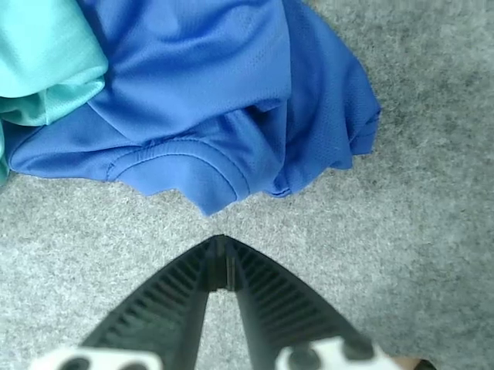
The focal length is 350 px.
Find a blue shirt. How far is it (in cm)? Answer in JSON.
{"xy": [216, 100], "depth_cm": 14.9}
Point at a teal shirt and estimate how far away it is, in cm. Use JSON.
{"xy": [38, 62], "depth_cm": 14.1}
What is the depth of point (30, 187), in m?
0.215
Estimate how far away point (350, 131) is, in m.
0.169
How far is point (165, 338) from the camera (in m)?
0.082
